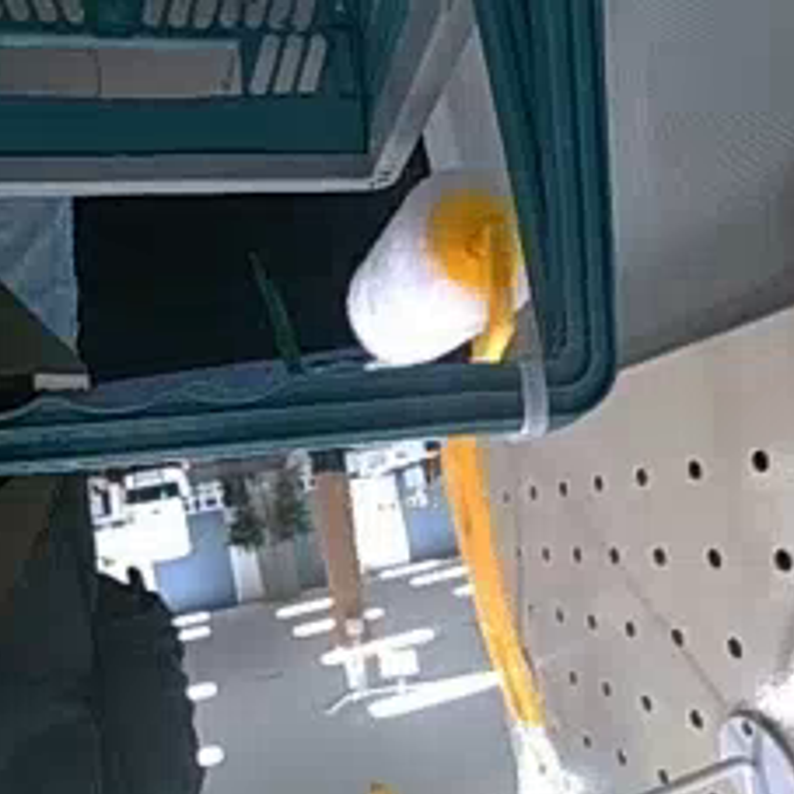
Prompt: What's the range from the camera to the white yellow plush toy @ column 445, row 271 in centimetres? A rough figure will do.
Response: 19 centimetres.

